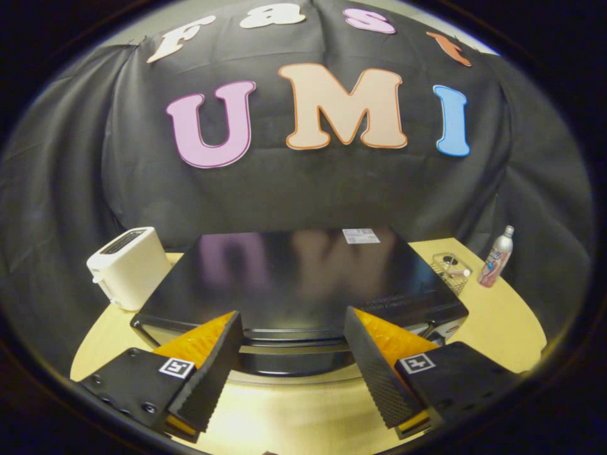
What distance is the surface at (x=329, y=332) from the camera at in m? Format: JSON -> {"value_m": 0.138}
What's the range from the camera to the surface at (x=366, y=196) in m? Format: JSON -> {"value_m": 0.599}
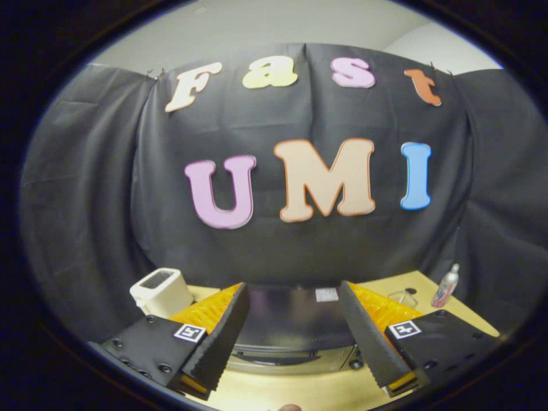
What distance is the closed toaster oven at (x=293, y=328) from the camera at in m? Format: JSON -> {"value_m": 0.257}
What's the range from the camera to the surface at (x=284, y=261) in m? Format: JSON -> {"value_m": 0.692}
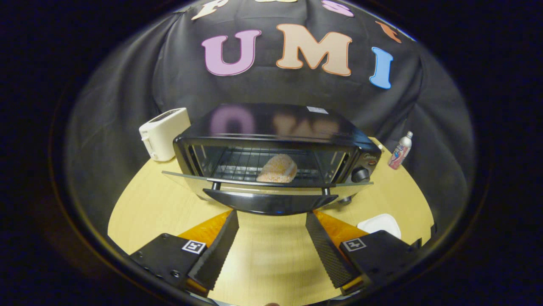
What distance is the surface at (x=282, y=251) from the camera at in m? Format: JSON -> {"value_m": 0.208}
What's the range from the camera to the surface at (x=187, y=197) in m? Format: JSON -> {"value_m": 0.291}
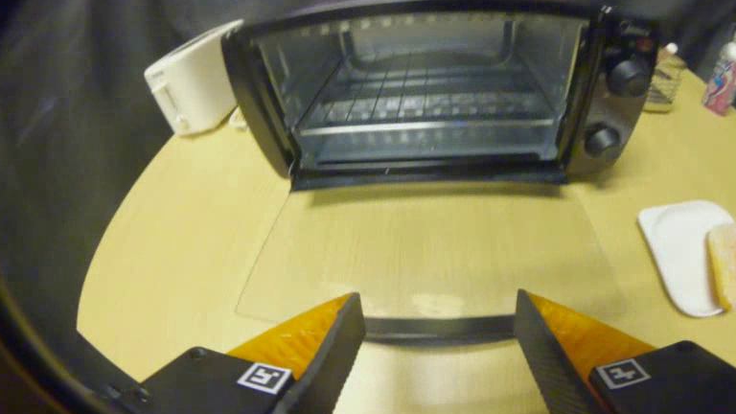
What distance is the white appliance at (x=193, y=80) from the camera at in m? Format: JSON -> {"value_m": 0.398}
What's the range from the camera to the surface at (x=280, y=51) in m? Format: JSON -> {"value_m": 0.229}
